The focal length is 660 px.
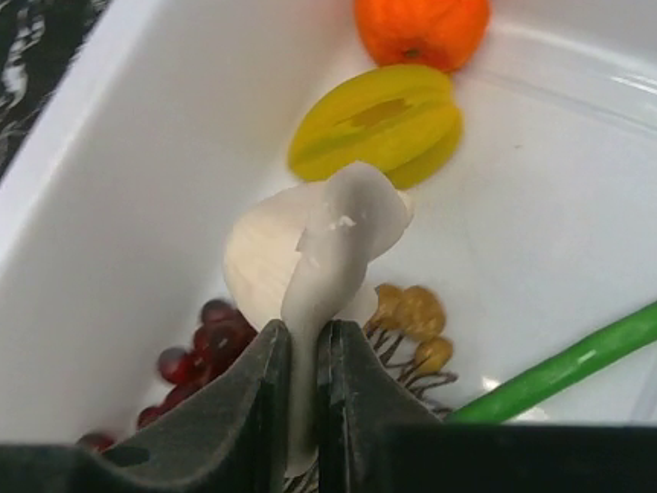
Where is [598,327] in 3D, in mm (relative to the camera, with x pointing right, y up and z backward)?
(134, -40, -323)

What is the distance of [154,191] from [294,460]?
0.211 m

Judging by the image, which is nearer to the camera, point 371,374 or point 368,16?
point 371,374

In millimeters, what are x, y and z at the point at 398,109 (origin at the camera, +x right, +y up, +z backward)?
(36, 69, -336)

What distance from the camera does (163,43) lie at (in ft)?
0.915

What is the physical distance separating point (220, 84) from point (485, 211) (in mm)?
153

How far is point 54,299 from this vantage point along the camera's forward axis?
0.282 meters

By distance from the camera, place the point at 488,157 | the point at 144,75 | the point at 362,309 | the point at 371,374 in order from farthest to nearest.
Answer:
1. the point at 488,157
2. the point at 144,75
3. the point at 362,309
4. the point at 371,374

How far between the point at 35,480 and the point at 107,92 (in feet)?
0.838

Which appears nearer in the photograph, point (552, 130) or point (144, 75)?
point (144, 75)

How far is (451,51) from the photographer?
1.127 ft

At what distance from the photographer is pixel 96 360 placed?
1.044 ft

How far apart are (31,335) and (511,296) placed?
8.95 inches

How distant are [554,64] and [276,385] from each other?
31.7 cm

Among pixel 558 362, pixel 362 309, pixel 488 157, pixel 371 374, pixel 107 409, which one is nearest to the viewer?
pixel 371 374

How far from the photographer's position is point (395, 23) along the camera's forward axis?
338 millimetres

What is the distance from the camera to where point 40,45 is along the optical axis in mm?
482

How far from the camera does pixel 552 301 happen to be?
0.332m

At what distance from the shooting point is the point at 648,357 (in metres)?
0.311

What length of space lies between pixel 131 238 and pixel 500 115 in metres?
0.208

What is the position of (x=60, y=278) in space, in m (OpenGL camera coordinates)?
(-0.113, -0.014, -0.281)

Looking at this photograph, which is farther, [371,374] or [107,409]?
[107,409]

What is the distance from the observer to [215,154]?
0.337 m
